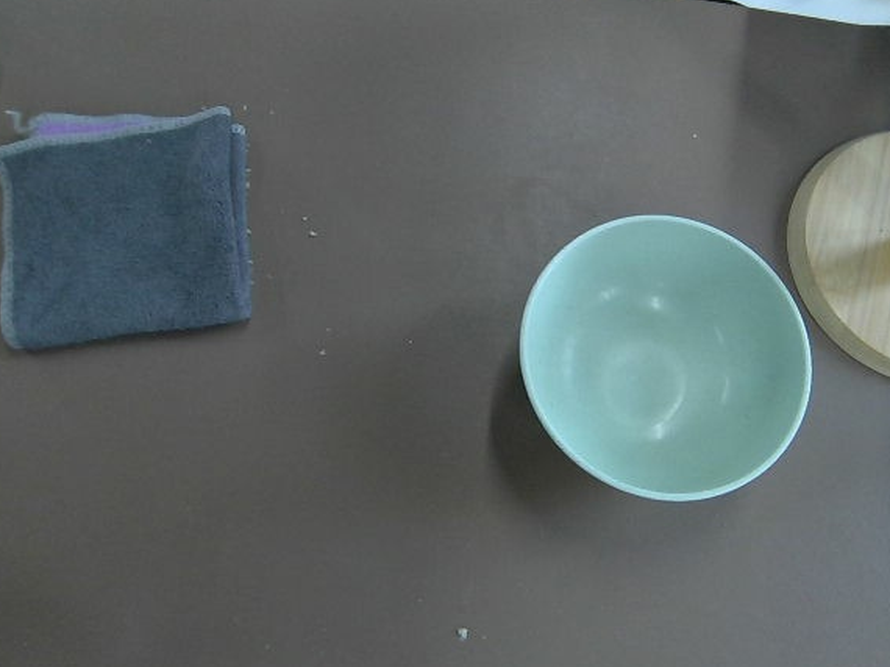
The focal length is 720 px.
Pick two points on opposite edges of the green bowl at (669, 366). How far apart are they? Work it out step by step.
Actual size ≈ 13.3 cm
Opposite edges: (560, 251), (771, 462)
Size in the image = √((771 − 560)² + (462 − 251)²) = 298 px
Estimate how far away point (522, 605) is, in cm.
35.2
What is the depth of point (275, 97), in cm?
41.6
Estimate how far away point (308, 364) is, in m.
0.377
